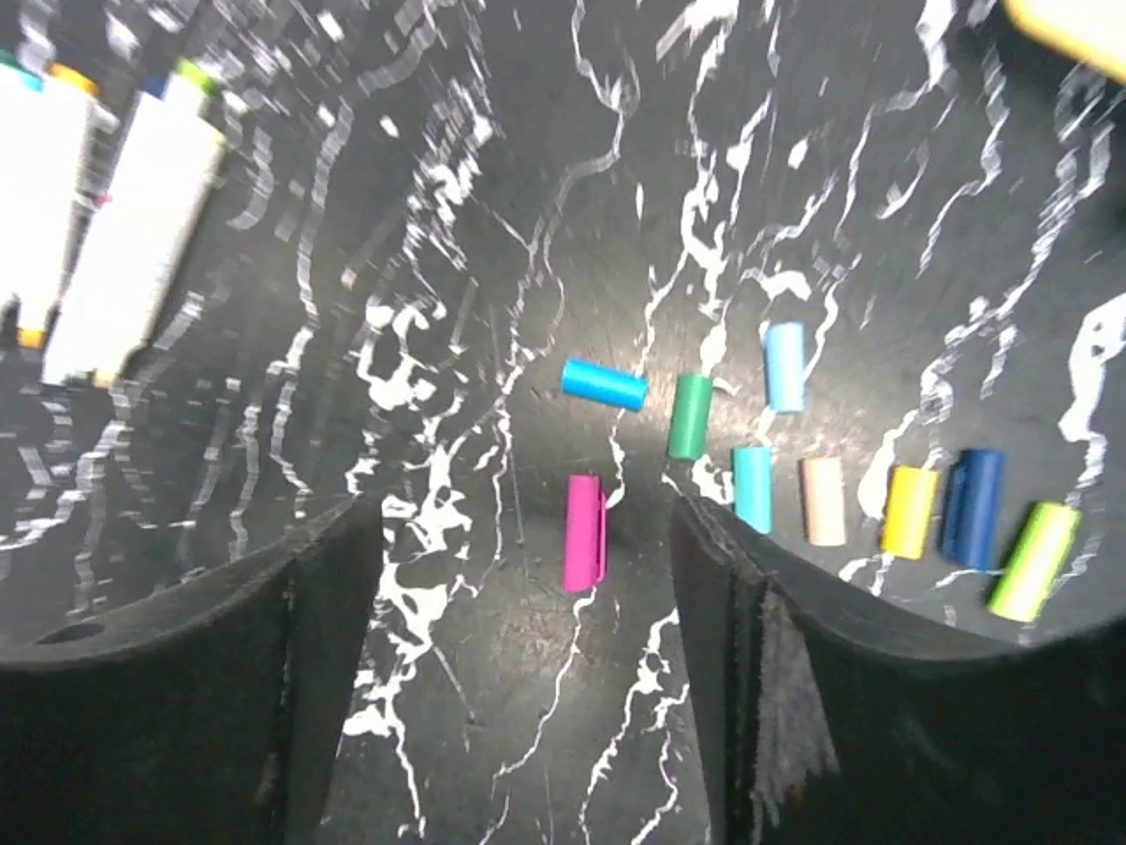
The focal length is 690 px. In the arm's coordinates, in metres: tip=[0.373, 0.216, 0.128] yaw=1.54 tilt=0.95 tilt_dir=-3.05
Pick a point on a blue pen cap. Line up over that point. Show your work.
Blue pen cap: pixel (787, 335)
Going straight down, the gripper lands at: (581, 491)
Error right in the image ≈ 0.072 m
Error up in the image ≈ 0.055 m
Image right, in the arm's axes = (cos(yaw), sin(yaw)) = (cos(1.54), sin(1.54)) = (0.031, 1.000)
Image up, in the arm's axes = (-sin(yaw), cos(yaw)) = (-1.000, 0.031)
Move = error right × image right + error up × image up = 0.072 × (0.031, 1.000) + 0.055 × (-1.000, 0.031) = (-0.053, 0.074) m
Goal = tip + move = (0.373, 0.216) + (-0.053, 0.074) = (0.320, 0.290) m
Distance to move = √((-0.053)² + 0.074²) = 0.091 m
Lined up before moving (within 0.02 m)? 0.091 ≥ 0.02, so no
